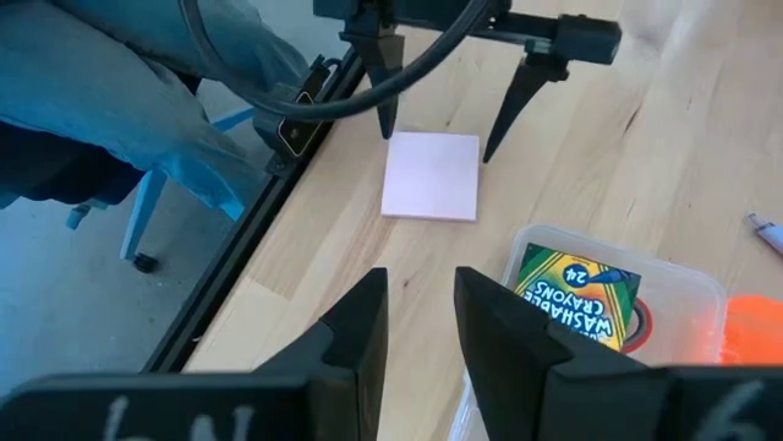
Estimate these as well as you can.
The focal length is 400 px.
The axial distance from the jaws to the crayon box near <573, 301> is 11.6 cm.
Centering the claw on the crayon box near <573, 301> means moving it 10.3 cm right and 7.8 cm down.
